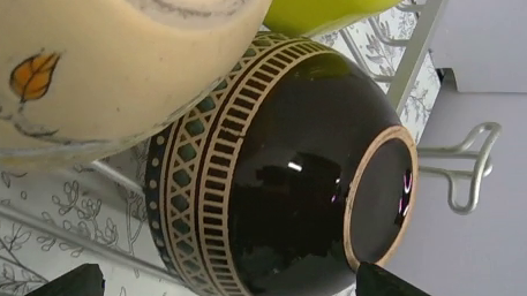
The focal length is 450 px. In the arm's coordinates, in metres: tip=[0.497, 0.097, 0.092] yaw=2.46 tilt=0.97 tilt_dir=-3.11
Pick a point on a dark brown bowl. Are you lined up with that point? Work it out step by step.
Dark brown bowl: at (266, 175)
Where the gripper would land if it went straight down: (228, 272)
Gap right in the picture ≈ 0.005 m
Gap up in the picture ≈ 0.034 m
Picture right, in the arm's axes = (cos(yaw), sin(yaw)) = (cos(2.46), sin(2.46)) = (-0.777, 0.630)
Picture up, in the arm's axes = (-sin(yaw), cos(yaw)) = (-0.630, -0.777)
Move = gap right × picture right + gap up × picture up = 0.005 × (-0.777, 0.630) + 0.034 × (-0.630, -0.777) = (-0.025, -0.023) m
New position = tip + move = (0.497, 0.097) + (-0.025, -0.023) = (0.472, 0.074) m
Distance to move = √((-0.025)² + (-0.023)²) = 0.034 m
Lined up (within 0.02 m)? 0.034 ≥ 0.02, so no
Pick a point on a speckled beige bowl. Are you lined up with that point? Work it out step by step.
Speckled beige bowl: at (72, 36)
Where the gripper would land if it went straight down: (228, 272)
Gap right in the picture ≈ -0.063 m
Gap up in the picture ≈ 0.068 m
Picture right, in the arm's axes = (cos(yaw), sin(yaw)) = (cos(2.46), sin(2.46)) = (-0.777, 0.630)
Picture up, in the arm's axes = (-sin(yaw), cos(yaw)) = (-0.630, -0.777)
Move = gap right × picture right + gap up × picture up = -0.063 × (-0.777, 0.630) + 0.068 × (-0.630, -0.777) = (0.006, -0.093) m
New position = tip + move = (0.497, 0.097) + (0.006, -0.093) = (0.503, 0.004) m
Distance to move = √(0.006² + (-0.093)²) = 0.093 m
Lined up (within 0.02 m)? 0.093 ≥ 0.02, so no
